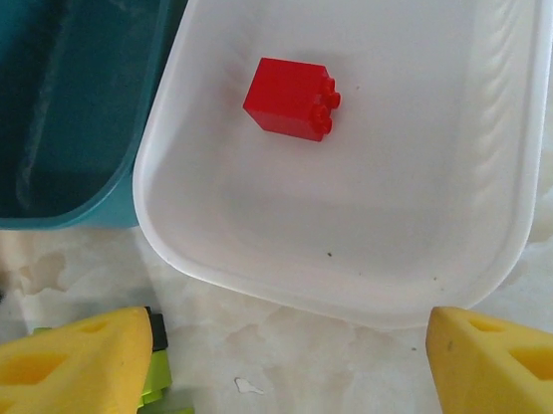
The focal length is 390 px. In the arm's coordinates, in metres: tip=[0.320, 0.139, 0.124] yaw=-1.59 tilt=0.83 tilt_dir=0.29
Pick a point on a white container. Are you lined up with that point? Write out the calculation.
White container: at (388, 220)
Where the gripper would land if lowered vertically: (333, 322)
Error right in the picture ≈ 0.018 m
Error up in the picture ≈ 0.049 m
Picture right, in the arm's axes = (cos(yaw), sin(yaw)) = (cos(-1.59), sin(-1.59)) = (-0.019, -1.000)
Picture up, in the arm's axes = (-sin(yaw), cos(yaw)) = (1.000, -0.019)
Move = error right · picture right + error up · picture up = 0.018 · (-0.019, -1.000) + 0.049 · (1.000, -0.019) = (0.049, -0.019) m
New position = tip + move = (0.320, 0.139) + (0.049, -0.019) = (0.369, 0.120) m
Length of the move = √(0.049² + (-0.019)²) = 0.053 m
Lined up (within 0.02 m)? 0.053 ≥ 0.02, so no
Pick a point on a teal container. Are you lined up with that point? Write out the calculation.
Teal container: at (75, 16)
Where the gripper would land if lowered vertically: (333, 322)
Error right in the picture ≈ -0.219 m
Error up in the picture ≈ 0.237 m
Picture right, in the arm's axes = (cos(yaw), sin(yaw)) = (cos(-1.59), sin(-1.59)) = (-0.019, -1.000)
Picture up, in the arm's axes = (-sin(yaw), cos(yaw)) = (1.000, -0.019)
Move = error right · picture right + error up · picture up = -0.219 · (-0.019, -1.000) + 0.237 · (1.000, -0.019) = (0.241, 0.214) m
New position = tip + move = (0.320, 0.139) + (0.241, 0.214) = (0.561, 0.353) m
Length of the move = √(0.241² + 0.214²) = 0.322 m
Lined up (within 0.02 m)? 0.322 ≥ 0.02, so no
